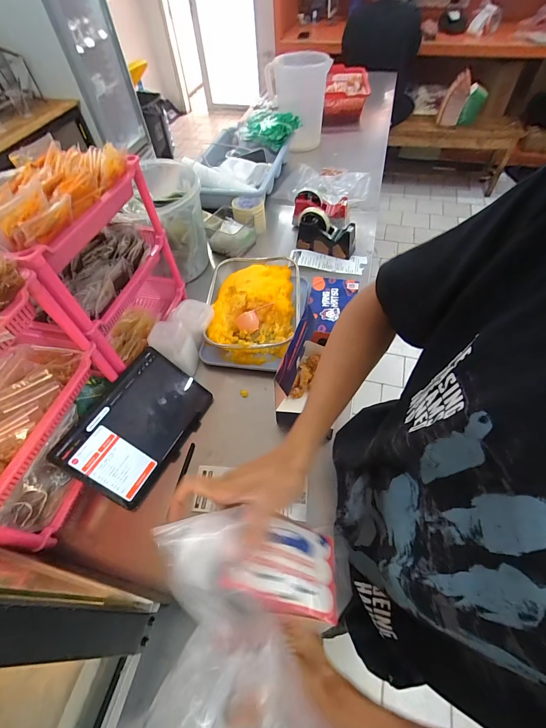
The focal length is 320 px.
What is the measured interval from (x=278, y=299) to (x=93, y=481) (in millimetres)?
520

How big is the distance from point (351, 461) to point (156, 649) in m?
0.37

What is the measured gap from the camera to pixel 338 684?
26.9cm

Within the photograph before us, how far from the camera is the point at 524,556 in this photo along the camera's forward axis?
0.693 ft

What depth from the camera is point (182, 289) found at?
2.512 ft

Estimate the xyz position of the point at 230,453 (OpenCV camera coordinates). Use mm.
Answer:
(-81, 170, 610)

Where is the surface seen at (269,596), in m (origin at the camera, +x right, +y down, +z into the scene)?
(-0.003, 0.185, 0.256)

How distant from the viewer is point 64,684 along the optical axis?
32.5 centimetres

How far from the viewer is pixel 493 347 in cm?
24.8

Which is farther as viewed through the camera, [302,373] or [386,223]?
[386,223]

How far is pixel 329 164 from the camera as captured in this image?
1256mm

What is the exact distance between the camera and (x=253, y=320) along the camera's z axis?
75.7 cm

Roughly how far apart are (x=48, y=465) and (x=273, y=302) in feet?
1.73

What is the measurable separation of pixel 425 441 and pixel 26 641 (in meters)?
0.36

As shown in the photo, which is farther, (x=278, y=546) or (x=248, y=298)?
(x=248, y=298)

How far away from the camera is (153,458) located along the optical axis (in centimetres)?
58.4

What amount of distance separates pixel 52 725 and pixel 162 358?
48.5cm

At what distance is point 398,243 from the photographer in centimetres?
223.0

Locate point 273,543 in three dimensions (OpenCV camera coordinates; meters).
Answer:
(0.001, 0.158, 0.283)

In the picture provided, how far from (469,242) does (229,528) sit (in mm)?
332

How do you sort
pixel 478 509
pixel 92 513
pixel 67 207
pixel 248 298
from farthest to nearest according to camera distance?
pixel 248 298 > pixel 92 513 > pixel 67 207 > pixel 478 509

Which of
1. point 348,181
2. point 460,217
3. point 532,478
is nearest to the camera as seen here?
point 532,478

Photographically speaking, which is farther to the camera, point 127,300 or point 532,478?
point 127,300
